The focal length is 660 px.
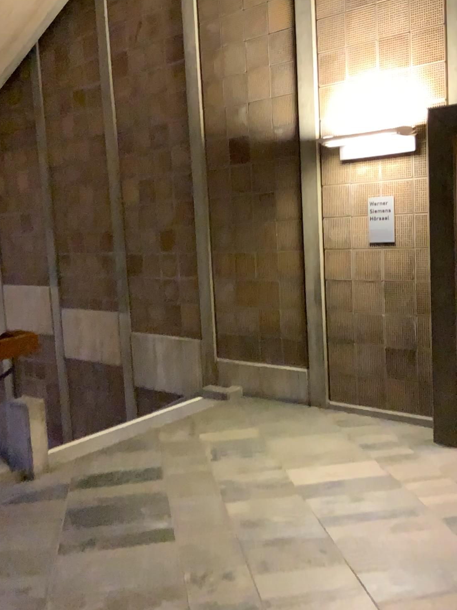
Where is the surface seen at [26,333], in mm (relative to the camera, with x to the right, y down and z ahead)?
(-1373, 194, 4451)

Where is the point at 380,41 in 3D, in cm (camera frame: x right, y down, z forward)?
(110, -192, 480)

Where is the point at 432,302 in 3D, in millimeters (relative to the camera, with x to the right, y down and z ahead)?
(1412, -18, 4602)

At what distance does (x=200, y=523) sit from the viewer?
354 cm

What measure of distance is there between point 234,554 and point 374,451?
158cm

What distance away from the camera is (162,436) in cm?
496

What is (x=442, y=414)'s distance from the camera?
181 inches

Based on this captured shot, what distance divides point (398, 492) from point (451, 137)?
2.30m

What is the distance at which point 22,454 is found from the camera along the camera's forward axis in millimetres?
4320

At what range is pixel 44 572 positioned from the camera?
3088mm

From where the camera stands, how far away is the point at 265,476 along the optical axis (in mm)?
4121

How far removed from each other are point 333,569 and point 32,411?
7.40ft

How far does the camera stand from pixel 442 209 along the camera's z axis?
4480 millimetres

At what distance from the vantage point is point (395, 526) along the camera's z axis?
3.40 meters

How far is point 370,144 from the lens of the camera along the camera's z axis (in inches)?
195
